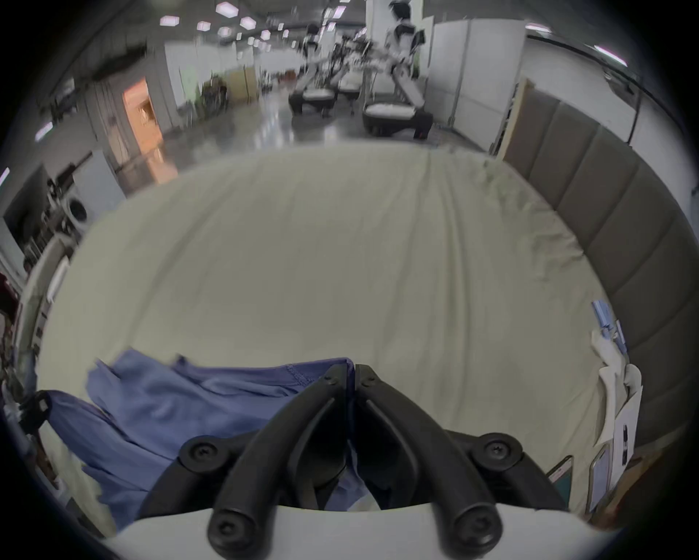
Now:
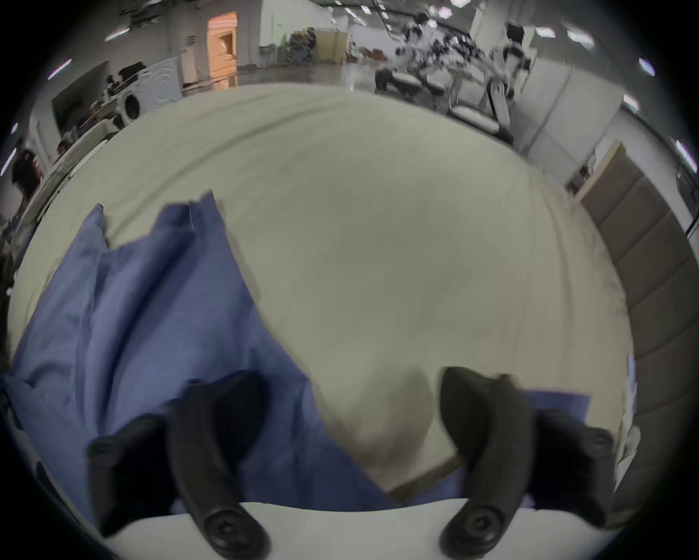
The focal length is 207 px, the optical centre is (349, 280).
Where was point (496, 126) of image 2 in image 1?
[412, 110]
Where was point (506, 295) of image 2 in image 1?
[351, 347]
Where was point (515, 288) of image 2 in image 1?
[364, 336]
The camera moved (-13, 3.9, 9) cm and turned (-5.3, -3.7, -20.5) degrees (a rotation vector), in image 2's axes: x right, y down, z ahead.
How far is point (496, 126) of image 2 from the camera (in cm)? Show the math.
Match in image 1: (412, 110)
Lens distortion: too large to triangulate
Depth by eye ≈ 127.1 cm
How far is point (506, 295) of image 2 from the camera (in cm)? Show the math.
Match in image 1: (351, 347)
Lens distortion: too large to triangulate
Depth by eye ≈ 13.4 cm
